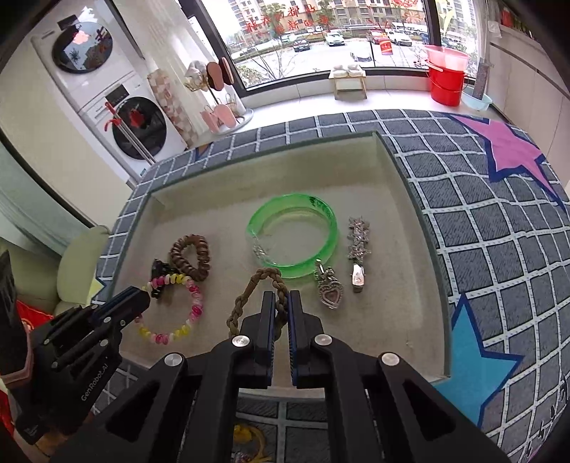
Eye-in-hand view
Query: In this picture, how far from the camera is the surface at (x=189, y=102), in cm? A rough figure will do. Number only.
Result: 139
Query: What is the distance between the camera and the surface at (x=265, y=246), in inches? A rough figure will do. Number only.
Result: 7
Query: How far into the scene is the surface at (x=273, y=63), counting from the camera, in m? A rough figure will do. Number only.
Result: 1.36
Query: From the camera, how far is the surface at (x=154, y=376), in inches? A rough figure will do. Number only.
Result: 2
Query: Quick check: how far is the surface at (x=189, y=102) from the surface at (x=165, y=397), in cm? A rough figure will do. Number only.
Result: 192
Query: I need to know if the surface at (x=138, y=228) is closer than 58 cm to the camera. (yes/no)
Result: Yes
